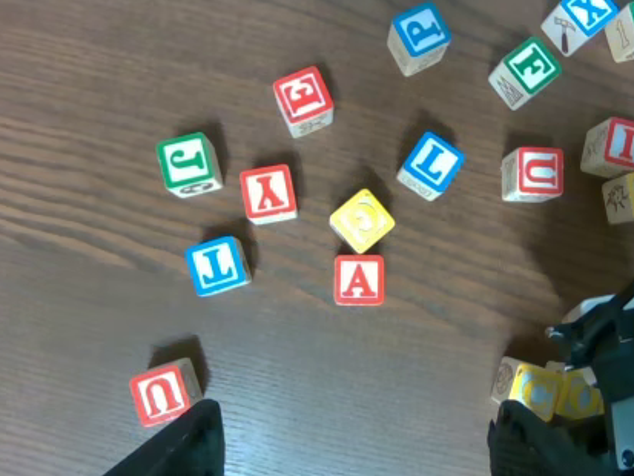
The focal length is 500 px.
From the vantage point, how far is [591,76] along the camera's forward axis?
0.345 metres

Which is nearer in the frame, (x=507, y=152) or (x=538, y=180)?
(x=538, y=180)

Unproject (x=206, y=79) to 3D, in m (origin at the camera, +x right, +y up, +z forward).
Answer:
(-0.074, 0.108, 0.348)

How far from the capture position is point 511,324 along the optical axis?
33.1 cm

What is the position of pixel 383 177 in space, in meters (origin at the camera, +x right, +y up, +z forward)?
(0.045, 0.041, 0.341)

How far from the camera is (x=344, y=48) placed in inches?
13.74

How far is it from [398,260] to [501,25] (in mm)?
184

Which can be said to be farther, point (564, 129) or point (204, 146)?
point (564, 129)

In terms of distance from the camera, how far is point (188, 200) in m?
0.340

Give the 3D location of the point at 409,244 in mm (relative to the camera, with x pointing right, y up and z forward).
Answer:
(63, -5, 336)

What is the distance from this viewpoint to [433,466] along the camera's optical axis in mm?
323

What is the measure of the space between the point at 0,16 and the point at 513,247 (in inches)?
15.01

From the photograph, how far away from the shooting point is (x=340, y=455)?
32.4cm

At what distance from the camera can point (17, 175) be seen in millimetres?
343

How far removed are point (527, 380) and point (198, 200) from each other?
241mm

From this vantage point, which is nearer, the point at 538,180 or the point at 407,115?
the point at 538,180

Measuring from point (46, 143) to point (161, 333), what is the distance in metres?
0.148

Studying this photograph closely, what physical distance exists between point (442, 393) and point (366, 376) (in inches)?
2.09

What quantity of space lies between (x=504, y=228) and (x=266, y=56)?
0.202 meters

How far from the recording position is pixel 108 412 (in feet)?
1.077

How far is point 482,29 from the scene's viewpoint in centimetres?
34.9
